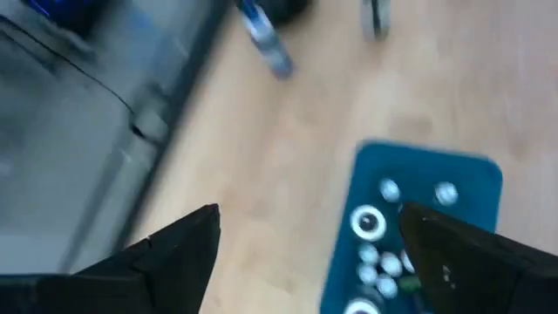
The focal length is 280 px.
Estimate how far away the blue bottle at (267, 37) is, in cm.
33.8
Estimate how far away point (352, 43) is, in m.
0.380
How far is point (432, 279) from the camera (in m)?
0.086
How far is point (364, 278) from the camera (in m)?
0.296
